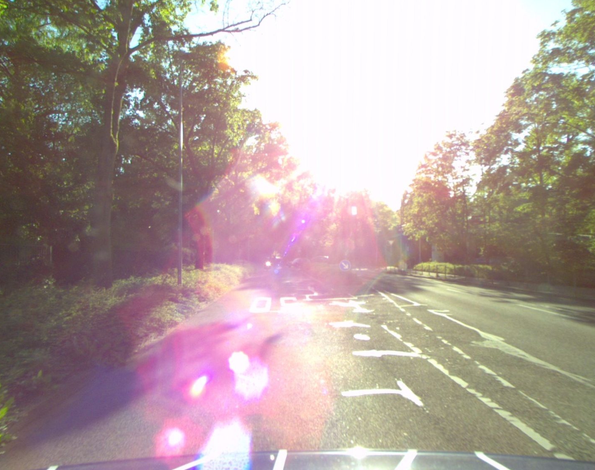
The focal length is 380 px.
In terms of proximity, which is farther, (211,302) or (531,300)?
(531,300)

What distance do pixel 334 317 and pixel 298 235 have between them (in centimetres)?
6873

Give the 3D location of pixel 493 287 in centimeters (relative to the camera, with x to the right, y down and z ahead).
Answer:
(1117, 302, 2224)

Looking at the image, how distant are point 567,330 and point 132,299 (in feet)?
33.3

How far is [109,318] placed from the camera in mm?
6724

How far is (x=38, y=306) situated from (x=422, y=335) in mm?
7477

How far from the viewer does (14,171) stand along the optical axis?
44.5 feet

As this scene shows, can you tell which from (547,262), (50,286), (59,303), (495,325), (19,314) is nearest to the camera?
(19,314)

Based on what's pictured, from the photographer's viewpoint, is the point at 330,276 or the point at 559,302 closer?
the point at 559,302

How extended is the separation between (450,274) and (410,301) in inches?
855

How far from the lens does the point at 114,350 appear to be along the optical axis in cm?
557

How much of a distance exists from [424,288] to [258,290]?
888cm

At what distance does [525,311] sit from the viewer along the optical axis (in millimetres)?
12387

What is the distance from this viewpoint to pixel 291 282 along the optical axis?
2436cm

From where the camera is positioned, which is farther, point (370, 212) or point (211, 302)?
point (370, 212)

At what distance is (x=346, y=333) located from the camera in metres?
8.21

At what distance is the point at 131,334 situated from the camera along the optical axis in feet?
21.9

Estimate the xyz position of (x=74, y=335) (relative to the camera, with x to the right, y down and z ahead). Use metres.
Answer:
(-3.59, 1.60, 5.91)

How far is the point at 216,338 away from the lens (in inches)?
303

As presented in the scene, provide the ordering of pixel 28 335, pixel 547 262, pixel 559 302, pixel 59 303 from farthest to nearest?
pixel 547 262 → pixel 559 302 → pixel 59 303 → pixel 28 335

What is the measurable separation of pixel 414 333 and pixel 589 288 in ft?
52.9

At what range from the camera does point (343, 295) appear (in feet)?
53.2

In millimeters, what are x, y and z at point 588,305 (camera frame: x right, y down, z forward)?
(10880, 2683, 14667)
